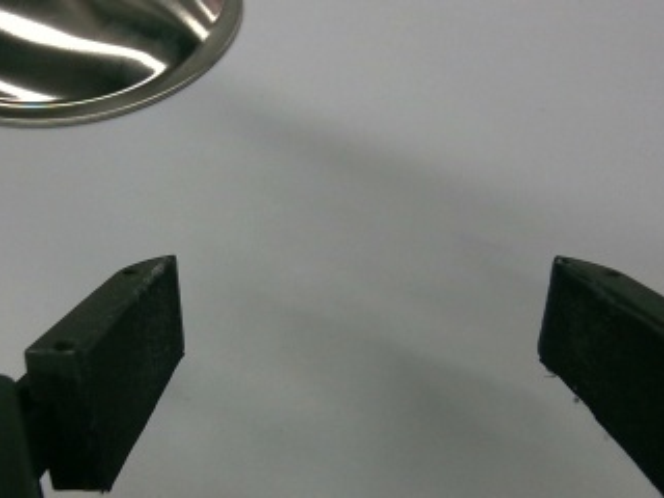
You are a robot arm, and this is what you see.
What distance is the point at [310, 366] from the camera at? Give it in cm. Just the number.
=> 12.7
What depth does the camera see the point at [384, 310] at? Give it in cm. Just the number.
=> 13.7
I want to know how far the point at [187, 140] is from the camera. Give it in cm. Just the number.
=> 16.2
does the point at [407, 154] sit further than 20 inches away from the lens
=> No.
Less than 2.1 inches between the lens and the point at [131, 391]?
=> No.
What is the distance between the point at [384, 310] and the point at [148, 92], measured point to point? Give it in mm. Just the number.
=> 121
